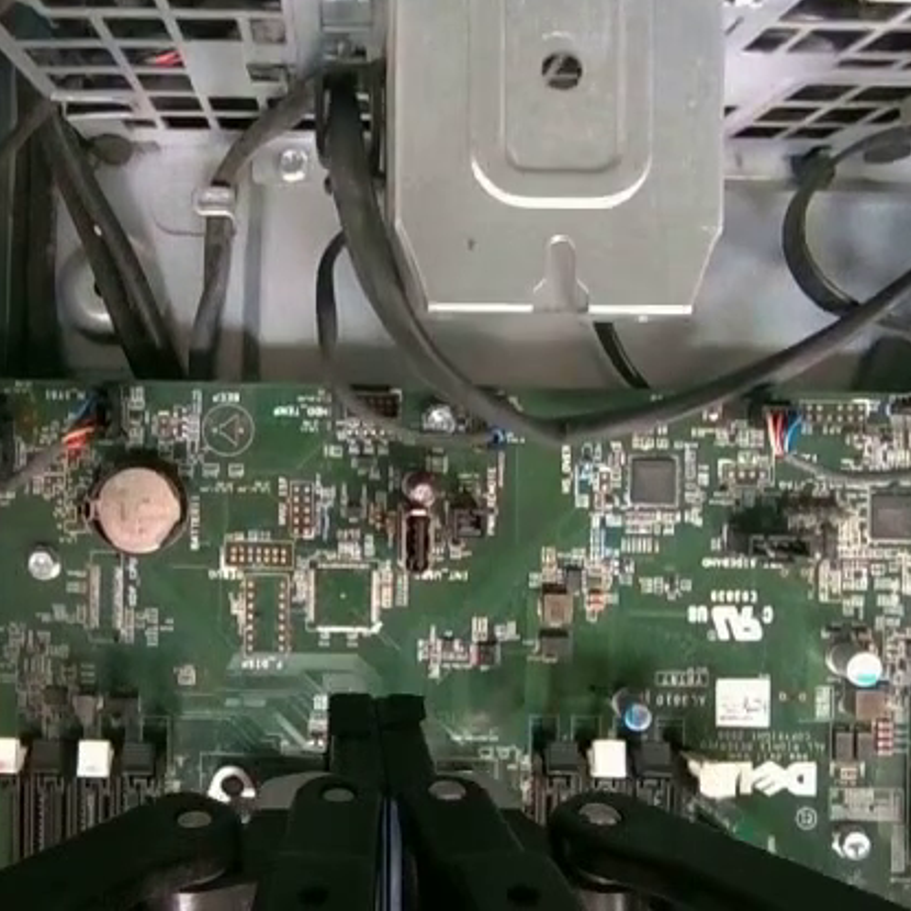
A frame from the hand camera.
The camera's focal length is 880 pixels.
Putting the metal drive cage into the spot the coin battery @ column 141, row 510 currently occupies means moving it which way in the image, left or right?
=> Left
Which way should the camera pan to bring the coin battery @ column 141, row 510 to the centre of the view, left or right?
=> Left
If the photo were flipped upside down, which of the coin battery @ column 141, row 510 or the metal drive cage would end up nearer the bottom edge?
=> The metal drive cage
